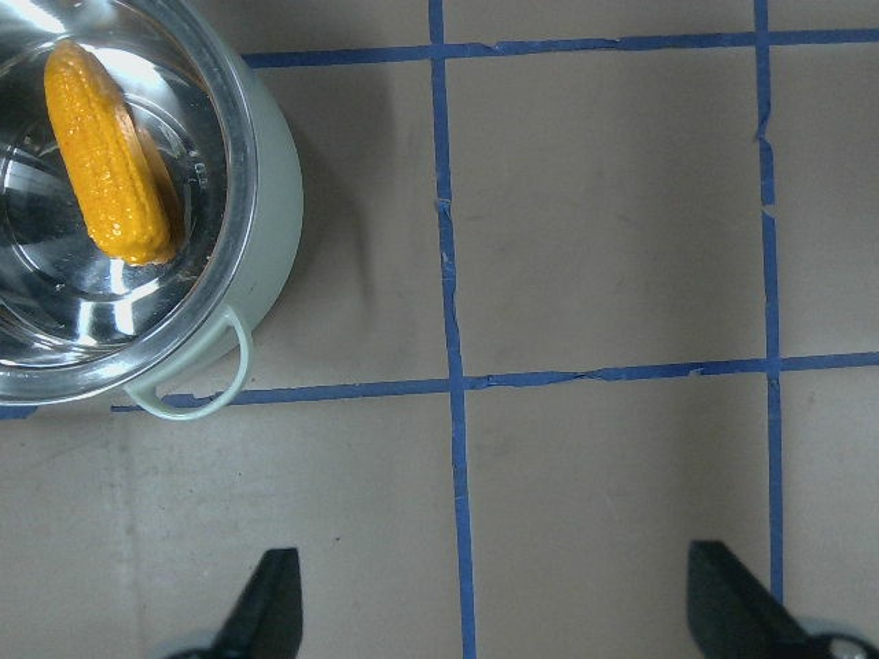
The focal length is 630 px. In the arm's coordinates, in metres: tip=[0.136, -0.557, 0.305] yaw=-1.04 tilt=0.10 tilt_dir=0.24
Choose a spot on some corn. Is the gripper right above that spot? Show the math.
Corn: pixel (110, 158)
Going straight down, the gripper lands at: (449, 411)
Error right in the image ≈ -0.198 m
Error up in the image ≈ 0.161 m
Image right, in the arm's axes = (cos(yaw), sin(yaw)) = (cos(-1.04), sin(-1.04)) = (0.506, -0.862)
Image up, in the arm's axes = (-sin(yaw), cos(yaw)) = (0.862, 0.506)
Move = error right * image right + error up * image up = -0.198 * (0.506, -0.862) + 0.161 * (0.862, 0.506) = (0.039, 0.252) m
New position = tip + move = (0.136, -0.557) + (0.039, 0.252) = (0.175, -0.305) m
Distance to move = sqrt(0.039^2 + 0.252^2) = 0.255 m
Lined up (within 0.02 m)? 0.255 >= 0.02, so no
